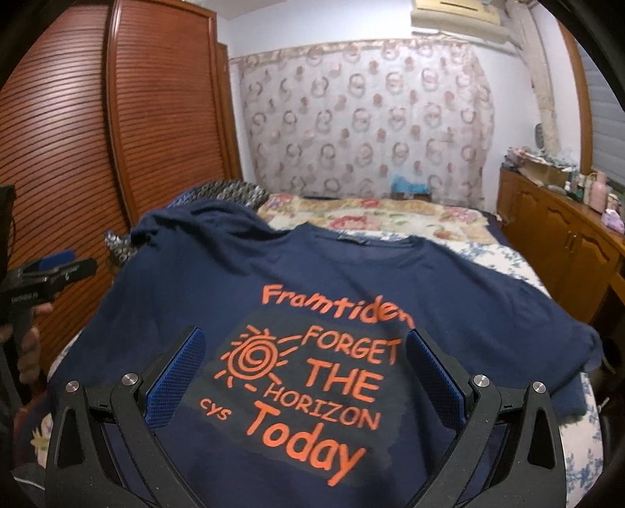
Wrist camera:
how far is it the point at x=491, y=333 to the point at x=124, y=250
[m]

My estimate is 0.503 m.

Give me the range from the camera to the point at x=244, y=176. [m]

Roughly 2.303 m.

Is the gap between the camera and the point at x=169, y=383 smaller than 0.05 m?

No

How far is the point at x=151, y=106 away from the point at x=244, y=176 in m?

Around 1.599 m.

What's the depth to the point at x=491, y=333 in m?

The depth is 0.190 m.

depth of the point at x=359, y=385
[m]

The point at x=359, y=385 sits about 0.175 m away.

